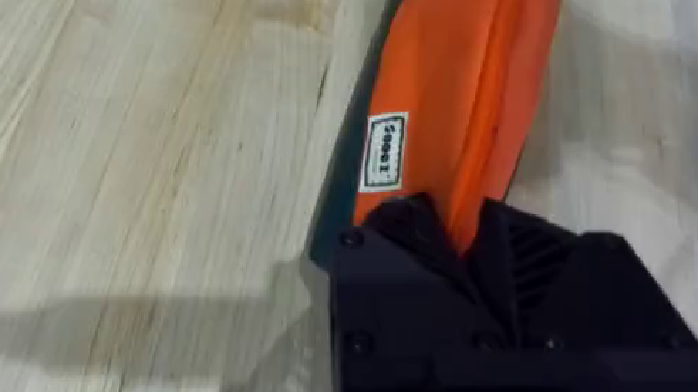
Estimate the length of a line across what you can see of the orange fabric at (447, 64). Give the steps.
True size ≈ 7.0 cm
Opposite edges: (383, 50), (539, 86)
Size in the image = sqrt((539 - 383)^2 + (86 - 50)^2) = 160 px
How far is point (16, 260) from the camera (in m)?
0.224
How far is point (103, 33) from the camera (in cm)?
27.0
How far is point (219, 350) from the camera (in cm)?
22.8
